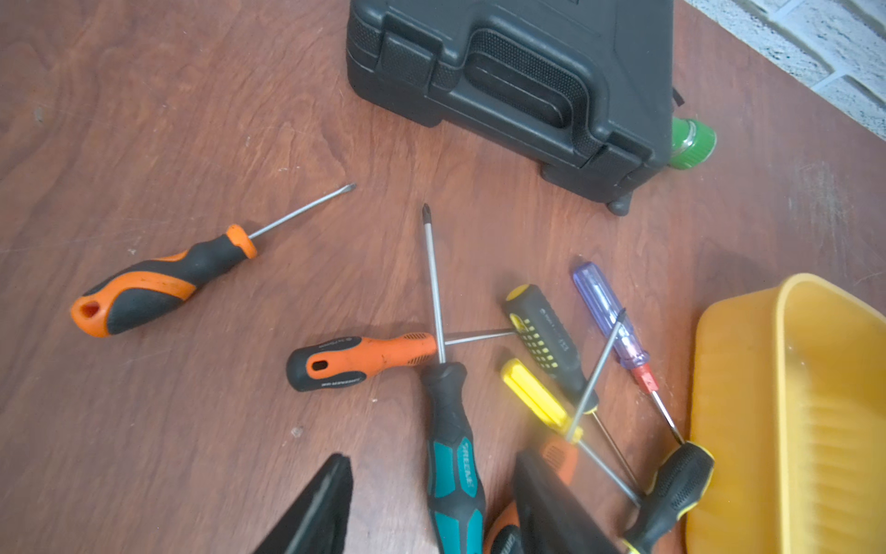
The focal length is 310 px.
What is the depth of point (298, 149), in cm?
20.9
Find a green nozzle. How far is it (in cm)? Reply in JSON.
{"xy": [693, 137], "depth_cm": 27.7}
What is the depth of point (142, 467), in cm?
15.5
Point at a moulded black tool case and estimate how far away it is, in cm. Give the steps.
Pixel: (546, 74)
Opposite edges: (384, 107), (670, 107)
Span in pixels = 670 − 384 = 286 px
True span ≈ 20.7 cm
Distance from the camera = focal length × true span ÷ span in pixels = 310 × 20.7 ÷ 286 = 22.4 cm
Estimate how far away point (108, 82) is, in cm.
18.5
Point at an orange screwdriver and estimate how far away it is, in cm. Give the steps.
Pixel: (337, 364)
Opposite edges: (286, 373), (436, 343)
Span in pixels = √((436 − 286)² + (373 − 343)²) = 153 px
True span ≈ 8.5 cm
Distance from the camera = focal length × true span ÷ span in pixels = 310 × 8.5 ÷ 153 = 17.2 cm
